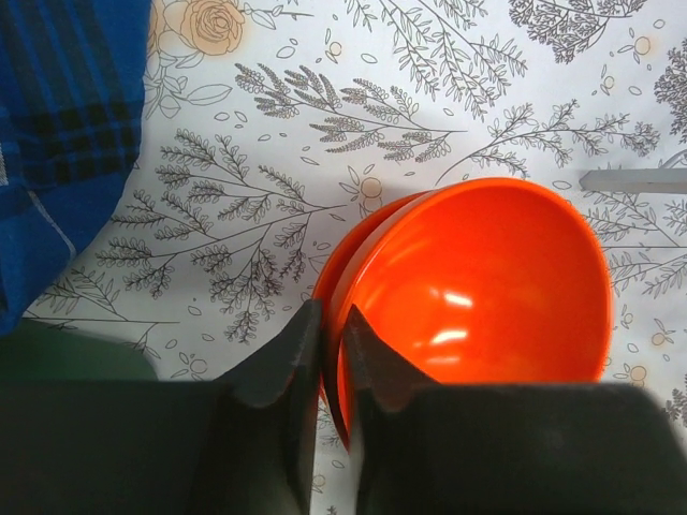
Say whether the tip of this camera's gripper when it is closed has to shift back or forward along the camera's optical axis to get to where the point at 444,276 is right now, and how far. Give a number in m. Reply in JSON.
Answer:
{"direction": "forward", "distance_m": 0.032}

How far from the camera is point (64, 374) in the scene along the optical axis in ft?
0.528

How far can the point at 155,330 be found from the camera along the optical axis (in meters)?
0.207

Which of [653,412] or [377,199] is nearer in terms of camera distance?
[653,412]

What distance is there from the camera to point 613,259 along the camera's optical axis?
238 mm

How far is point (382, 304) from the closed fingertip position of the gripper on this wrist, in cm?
3.8

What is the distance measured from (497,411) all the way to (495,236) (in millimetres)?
147

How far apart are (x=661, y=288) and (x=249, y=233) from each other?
0.240 meters

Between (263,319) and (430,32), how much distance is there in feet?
0.536

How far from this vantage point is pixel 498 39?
20.8cm

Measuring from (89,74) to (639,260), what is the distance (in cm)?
28.9

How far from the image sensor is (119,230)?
0.647ft

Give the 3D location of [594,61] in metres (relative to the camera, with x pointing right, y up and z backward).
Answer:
(0.135, 0.104, -0.217)

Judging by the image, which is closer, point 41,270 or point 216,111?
point 41,270

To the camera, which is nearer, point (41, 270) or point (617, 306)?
point (41, 270)

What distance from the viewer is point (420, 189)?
0.215 meters

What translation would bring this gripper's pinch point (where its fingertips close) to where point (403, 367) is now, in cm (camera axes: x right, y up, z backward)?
(1.6, -0.4, 6.1)

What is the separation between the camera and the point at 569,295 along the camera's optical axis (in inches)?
6.50

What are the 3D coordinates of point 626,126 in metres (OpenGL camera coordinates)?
(0.158, 0.073, -0.225)

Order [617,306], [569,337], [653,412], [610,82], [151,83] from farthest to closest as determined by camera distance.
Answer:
[617,306] → [610,82] → [151,83] → [569,337] → [653,412]

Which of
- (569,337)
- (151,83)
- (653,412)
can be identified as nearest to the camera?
(653,412)

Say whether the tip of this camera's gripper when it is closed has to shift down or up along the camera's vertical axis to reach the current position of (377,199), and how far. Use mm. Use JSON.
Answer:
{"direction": "up", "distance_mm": 49}

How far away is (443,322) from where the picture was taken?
18.7 cm

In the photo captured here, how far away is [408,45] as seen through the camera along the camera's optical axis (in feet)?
0.663

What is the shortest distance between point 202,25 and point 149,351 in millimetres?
156

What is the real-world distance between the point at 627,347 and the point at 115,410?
29.3 centimetres

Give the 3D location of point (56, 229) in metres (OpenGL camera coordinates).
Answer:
(-0.097, 0.011, -0.145)
